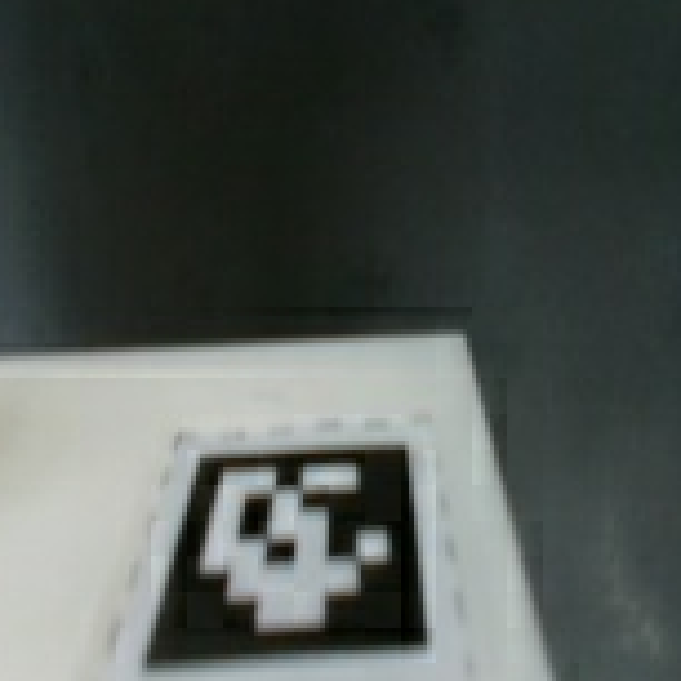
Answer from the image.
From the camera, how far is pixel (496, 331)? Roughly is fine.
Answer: Estimated at 0.14 m.
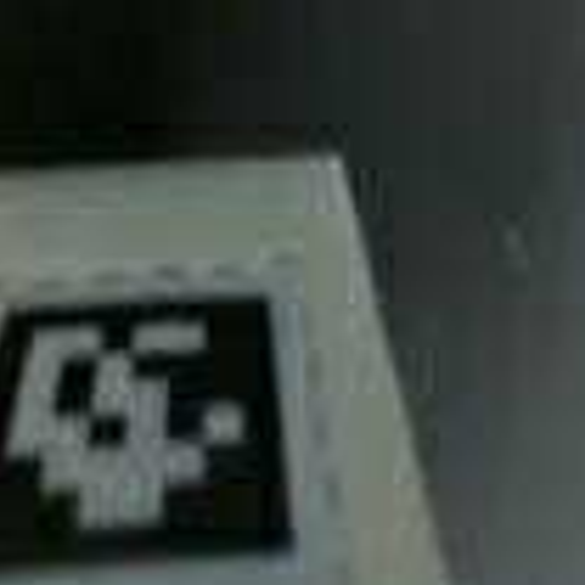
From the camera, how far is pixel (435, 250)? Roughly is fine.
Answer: Estimated at 0.11 m.
